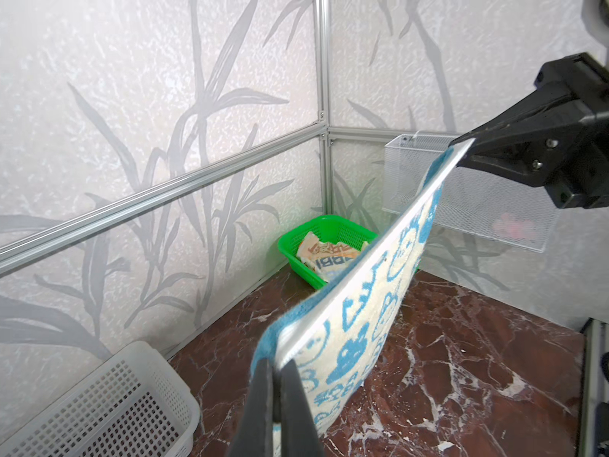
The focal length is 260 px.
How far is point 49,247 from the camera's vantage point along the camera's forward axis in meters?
0.402

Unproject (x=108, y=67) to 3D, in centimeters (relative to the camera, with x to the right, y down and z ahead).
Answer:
(-34.8, -26.7, 42.0)

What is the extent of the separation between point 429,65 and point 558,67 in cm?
50.8

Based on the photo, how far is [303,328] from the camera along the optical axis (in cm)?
9.7

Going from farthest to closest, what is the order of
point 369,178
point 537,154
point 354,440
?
point 369,178 > point 354,440 > point 537,154

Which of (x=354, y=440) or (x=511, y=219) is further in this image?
(x=511, y=219)

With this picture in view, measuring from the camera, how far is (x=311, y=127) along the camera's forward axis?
0.845 metres

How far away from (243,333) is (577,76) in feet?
2.302

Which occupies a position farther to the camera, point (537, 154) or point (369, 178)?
point (369, 178)

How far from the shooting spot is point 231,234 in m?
0.735

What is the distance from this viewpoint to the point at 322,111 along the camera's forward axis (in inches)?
34.18

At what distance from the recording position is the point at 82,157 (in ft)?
1.395

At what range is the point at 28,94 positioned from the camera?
0.355 meters

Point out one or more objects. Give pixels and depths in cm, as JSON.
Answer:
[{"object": "green basket", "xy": [287, 241], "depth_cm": 86.4}]

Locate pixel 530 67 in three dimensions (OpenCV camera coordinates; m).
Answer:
(0.444, -0.299, 0.553)

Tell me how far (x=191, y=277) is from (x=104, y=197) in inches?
11.14

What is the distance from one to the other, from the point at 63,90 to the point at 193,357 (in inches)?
23.16

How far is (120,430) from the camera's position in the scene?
0.496 m
